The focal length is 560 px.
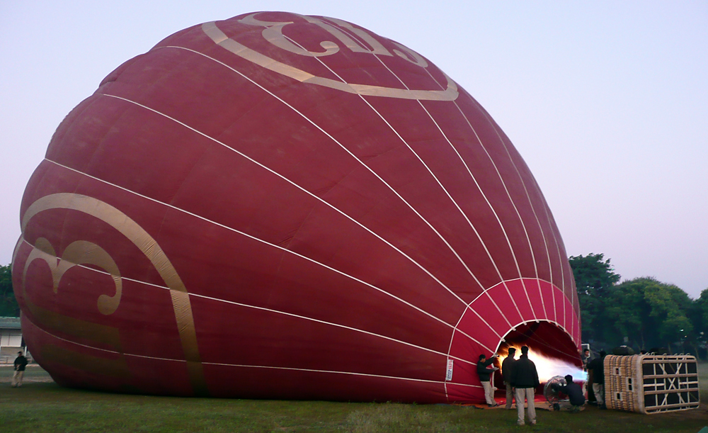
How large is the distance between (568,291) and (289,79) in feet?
18.6

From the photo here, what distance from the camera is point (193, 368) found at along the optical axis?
7965mm

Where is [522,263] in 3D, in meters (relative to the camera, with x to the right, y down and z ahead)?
(2.48, 0.70, 8.23)

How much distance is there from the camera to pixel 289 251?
7648 millimetres

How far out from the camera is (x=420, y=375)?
24.1 ft

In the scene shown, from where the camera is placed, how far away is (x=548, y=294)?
27.2ft

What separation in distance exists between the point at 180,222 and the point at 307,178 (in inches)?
75.5

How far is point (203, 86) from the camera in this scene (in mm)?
9094

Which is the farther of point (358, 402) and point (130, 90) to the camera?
point (130, 90)

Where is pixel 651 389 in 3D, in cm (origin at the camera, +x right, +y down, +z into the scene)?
(398, 231, 747)

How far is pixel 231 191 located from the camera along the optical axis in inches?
313

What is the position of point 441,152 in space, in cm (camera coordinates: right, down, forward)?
(137, -100, 874)

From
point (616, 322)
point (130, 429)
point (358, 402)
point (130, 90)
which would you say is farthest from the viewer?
point (616, 322)

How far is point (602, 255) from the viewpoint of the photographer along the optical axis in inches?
1700

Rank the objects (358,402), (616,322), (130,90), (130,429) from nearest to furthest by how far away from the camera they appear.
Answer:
(130,429), (358,402), (130,90), (616,322)

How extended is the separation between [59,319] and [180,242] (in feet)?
9.29

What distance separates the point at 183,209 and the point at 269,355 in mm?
2420

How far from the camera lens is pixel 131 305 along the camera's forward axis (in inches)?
321

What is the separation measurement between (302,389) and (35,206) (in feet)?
19.1

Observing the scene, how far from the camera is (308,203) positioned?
784 cm

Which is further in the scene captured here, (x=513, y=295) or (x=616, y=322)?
(x=616, y=322)

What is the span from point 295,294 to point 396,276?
1.39 meters

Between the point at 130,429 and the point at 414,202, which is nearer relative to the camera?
the point at 130,429
